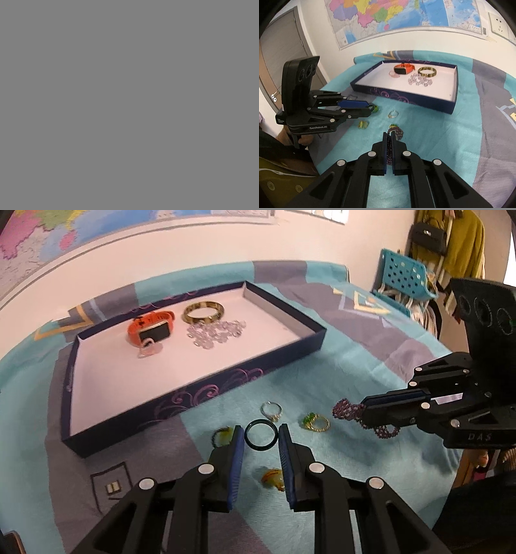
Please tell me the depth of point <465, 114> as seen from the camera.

14.9 cm

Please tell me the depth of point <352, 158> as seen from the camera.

15.1 cm

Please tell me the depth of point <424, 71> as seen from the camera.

28.7 cm

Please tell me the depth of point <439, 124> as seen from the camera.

15.5 cm

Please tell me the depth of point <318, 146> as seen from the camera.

18.3 cm

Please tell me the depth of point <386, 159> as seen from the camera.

7.6 cm

